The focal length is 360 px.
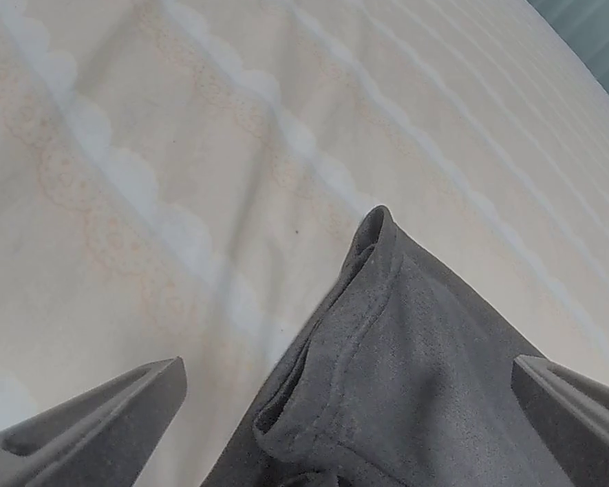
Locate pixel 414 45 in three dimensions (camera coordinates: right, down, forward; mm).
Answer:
(90, -166, 262)

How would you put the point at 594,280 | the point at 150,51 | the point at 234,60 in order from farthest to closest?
the point at 594,280, the point at 234,60, the point at 150,51

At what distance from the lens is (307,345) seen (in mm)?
125

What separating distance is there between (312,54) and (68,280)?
0.17 metres

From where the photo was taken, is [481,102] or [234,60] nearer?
[234,60]

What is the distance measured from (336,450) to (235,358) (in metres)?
0.04

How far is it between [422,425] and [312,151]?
0.413ft

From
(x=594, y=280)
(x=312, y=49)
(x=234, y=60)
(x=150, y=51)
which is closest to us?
(x=150, y=51)

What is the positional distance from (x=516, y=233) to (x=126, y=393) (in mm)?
233

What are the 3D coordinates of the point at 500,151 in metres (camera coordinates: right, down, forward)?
(0.156, -0.071, 0.253)

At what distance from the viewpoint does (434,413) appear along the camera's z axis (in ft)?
0.42

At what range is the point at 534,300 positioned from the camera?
0.645 feet

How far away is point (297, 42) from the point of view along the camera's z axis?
0.19 meters

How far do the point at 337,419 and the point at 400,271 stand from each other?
0.07 metres

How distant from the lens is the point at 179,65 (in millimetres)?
150

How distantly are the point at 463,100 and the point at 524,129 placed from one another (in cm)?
9.2

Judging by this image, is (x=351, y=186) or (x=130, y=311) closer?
(x=130, y=311)

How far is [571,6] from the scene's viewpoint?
95.1 cm

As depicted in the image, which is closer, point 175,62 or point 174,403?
point 174,403

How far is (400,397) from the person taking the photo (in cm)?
12.5

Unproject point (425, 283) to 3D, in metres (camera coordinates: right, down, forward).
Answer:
(0.052, 0.018, 0.150)

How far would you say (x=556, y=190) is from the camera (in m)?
0.28

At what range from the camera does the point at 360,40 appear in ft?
0.74
